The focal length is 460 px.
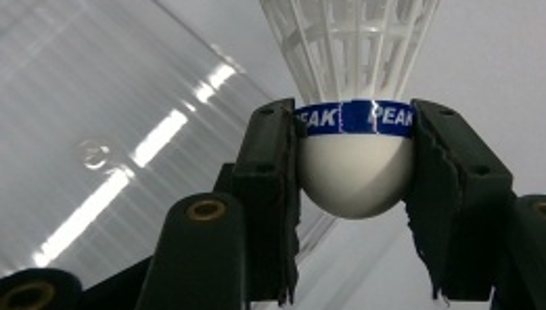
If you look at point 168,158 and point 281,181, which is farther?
point 168,158

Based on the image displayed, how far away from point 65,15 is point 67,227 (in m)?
0.131

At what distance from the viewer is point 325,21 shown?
0.089 meters

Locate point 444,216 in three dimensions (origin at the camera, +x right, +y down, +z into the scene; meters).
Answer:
(0.030, 0.011, 0.079)

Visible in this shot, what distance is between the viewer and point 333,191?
3.73 inches

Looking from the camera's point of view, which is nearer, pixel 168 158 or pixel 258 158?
pixel 258 158

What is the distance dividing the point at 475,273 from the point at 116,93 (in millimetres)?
247

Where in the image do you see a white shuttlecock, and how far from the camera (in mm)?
[354,30], 89 mm

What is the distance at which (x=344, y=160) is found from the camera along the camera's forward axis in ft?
0.303

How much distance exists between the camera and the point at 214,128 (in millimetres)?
275

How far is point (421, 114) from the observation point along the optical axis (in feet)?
0.314

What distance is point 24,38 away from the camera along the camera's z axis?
11.35 inches

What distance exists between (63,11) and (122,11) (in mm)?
37

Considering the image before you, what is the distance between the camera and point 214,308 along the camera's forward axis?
0.055 metres

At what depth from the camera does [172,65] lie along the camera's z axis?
283 mm

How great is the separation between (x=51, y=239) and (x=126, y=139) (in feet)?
0.222

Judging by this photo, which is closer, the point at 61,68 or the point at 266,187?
the point at 266,187

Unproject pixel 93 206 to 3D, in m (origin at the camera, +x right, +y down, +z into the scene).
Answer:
(-0.101, 0.028, 0.268)
